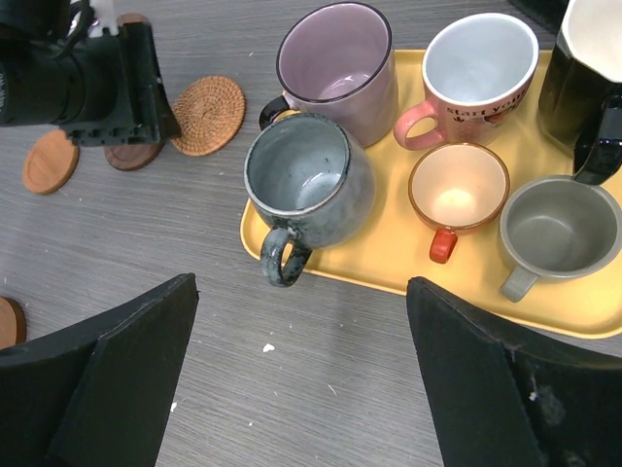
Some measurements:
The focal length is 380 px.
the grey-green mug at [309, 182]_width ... 9.1 cm
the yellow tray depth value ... 31.6 cm
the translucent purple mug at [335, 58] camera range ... 33.7 cm
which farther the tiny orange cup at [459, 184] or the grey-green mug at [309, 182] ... the grey-green mug
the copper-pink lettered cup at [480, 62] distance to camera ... 27.8 cm
